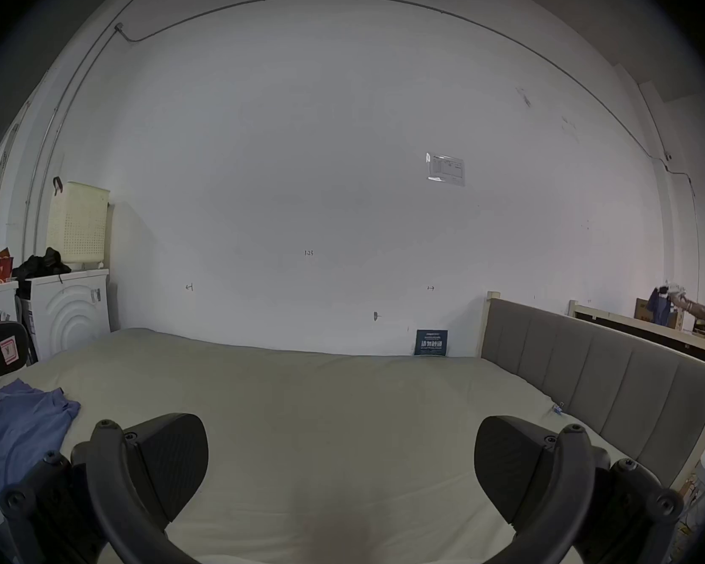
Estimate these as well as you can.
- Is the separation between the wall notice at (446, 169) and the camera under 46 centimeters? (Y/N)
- N.
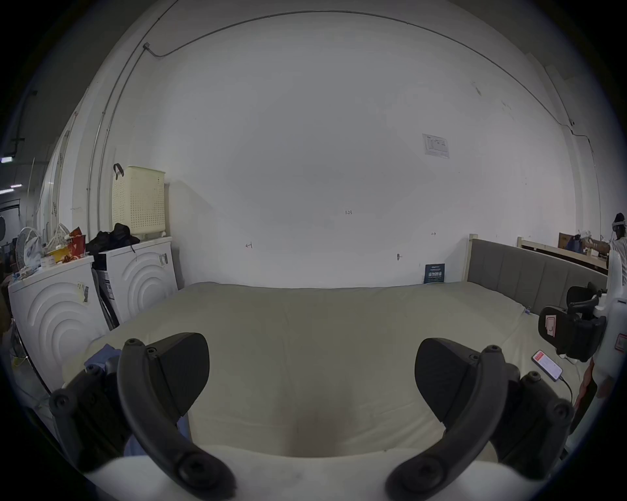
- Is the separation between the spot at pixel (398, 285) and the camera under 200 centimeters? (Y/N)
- Y.
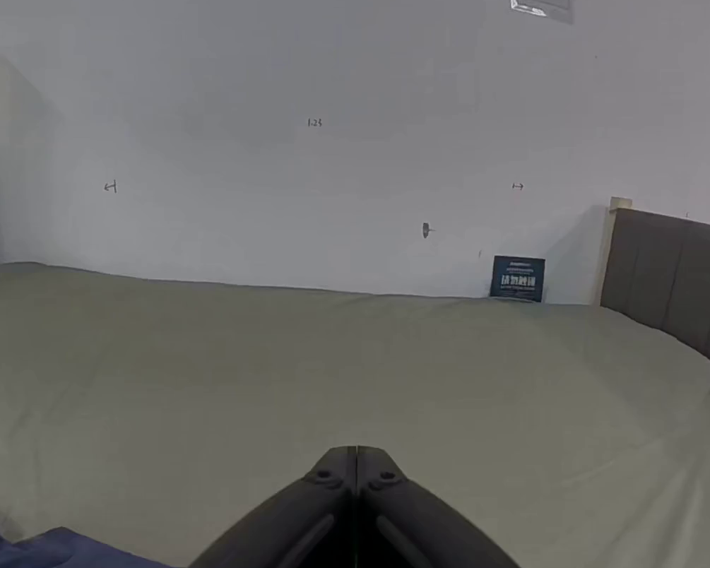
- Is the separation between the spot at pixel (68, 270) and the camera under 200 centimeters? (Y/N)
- Y.
